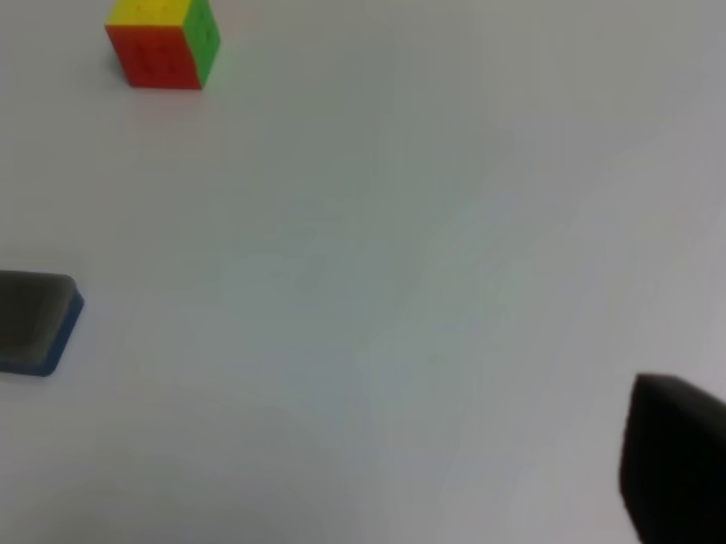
How far does the spot at pixel (306, 39) lie from the point of view of this shot?

From the lens, the spot at pixel (306, 39) is about 548 mm away.

please estimate depth for the spot at pixel (529, 1)

The distance between the lens and the spot at pixel (529, 1) is 553 mm.

Need to know the nearer one: the spot at pixel (184, 87) or the spot at pixel (581, 518).

Of the spot at pixel (184, 87) and the spot at pixel (581, 518), nearest the camera position is the spot at pixel (581, 518).

In this picture, how far from the camera is the spot at pixel (254, 9)?

From the look of it, the spot at pixel (254, 9) is 571 mm from the camera.

How far apart are the spot at pixel (581, 518) and the spot at pixel (306, 39) in real space, point to point?

The distance separating the spot at pixel (581, 518) and the spot at pixel (306, 39) is roughly 358 mm.

What's the distance from my viewpoint to the spot at pixel (654, 180)?

The camera is separated from the spot at pixel (654, 180) by 456 mm.

how far away is the spot at pixel (86, 20) from the camera in this shot

The distance from the camera to the spot at pixel (86, 20) comes out to 578 mm.

